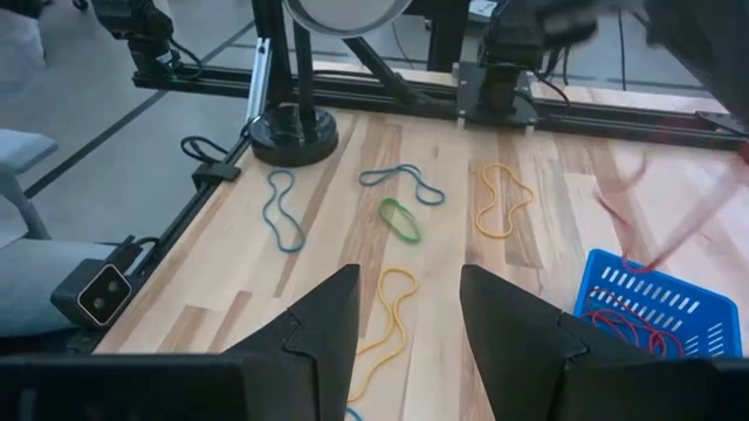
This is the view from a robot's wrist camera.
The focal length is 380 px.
Q1. Ignoring left-right and up-down, how far ahead of the fingers along the tool axis is the blue basket at (x=685, y=310)? Answer in inches.
A1. approx. 7.3 inches

Q2. To get my fingers lined up with the blue basket at (x=685, y=310), which way and how far do I move sideways? Answer in inches.
A2. 10.3 inches right

Q3. Up or down from the gripper's aim in the wrist cam: how far to the blue basket at (x=685, y=310)? Answer in inches.
A3. 5.6 inches down

